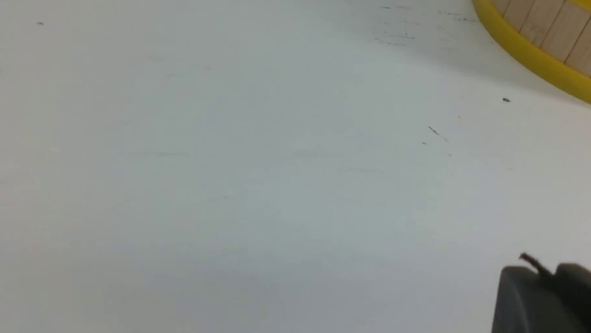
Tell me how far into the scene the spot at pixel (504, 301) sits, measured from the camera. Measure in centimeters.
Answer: Close to 11.2 centimeters.
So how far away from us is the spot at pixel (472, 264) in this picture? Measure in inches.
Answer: Roughly 10.1 inches from the viewpoint.
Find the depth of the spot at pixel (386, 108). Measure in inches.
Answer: Its depth is about 12.7 inches.
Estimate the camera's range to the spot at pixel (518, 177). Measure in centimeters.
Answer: Roughly 30.1 centimeters.
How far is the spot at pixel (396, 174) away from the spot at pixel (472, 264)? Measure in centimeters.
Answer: About 5.7 centimeters, straight-line.
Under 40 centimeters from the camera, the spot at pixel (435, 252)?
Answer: yes
